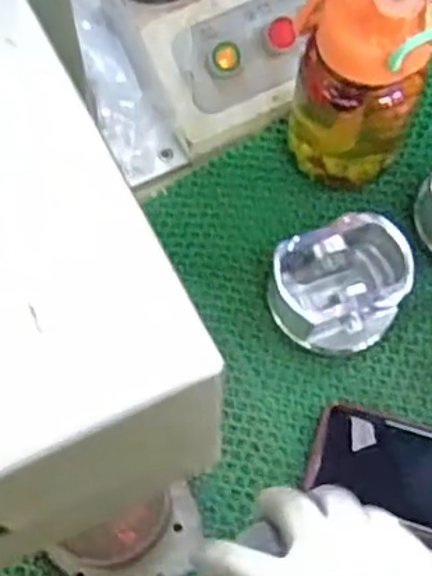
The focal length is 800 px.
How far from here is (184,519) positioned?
1.791 ft

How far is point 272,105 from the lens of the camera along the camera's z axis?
67.9 centimetres

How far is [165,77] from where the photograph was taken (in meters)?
0.662

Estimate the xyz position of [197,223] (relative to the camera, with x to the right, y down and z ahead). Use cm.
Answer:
(-1.6, -5.1, 65.2)

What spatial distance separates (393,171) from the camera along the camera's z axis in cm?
66.9

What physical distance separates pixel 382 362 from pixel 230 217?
6.58 inches

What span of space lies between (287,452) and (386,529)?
137 millimetres

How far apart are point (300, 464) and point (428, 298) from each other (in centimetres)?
17.1

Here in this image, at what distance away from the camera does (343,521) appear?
16.93 inches

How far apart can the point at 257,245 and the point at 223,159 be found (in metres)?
0.085

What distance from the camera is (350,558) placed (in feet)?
1.356

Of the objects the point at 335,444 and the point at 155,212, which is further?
the point at 155,212

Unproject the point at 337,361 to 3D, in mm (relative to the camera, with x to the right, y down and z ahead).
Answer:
(91, 56, 603)

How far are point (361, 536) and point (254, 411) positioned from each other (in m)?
0.167

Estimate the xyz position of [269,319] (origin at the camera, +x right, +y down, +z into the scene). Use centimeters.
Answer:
(4.1, 2.4, 61.1)

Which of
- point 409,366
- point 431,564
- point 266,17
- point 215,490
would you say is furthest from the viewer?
point 266,17

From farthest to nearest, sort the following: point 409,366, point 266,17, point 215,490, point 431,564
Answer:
point 266,17
point 409,366
point 215,490
point 431,564

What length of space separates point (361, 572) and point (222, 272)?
28.3 cm

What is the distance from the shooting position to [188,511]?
547mm

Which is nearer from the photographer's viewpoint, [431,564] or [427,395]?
[431,564]

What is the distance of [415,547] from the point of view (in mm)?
422

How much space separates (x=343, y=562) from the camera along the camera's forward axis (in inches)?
16.23

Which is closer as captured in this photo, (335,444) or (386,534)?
(386,534)
